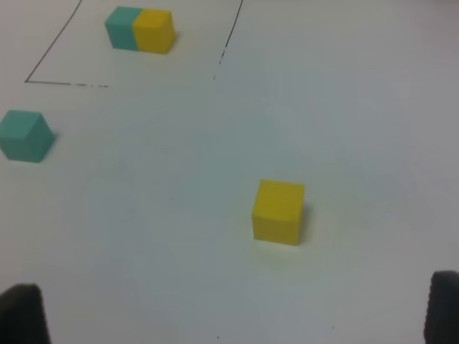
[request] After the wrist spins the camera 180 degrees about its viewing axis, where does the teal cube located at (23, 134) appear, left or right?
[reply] right
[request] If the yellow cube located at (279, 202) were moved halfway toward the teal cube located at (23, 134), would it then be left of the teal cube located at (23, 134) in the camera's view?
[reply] no
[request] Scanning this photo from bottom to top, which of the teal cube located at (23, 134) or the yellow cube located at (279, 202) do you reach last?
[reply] the teal cube
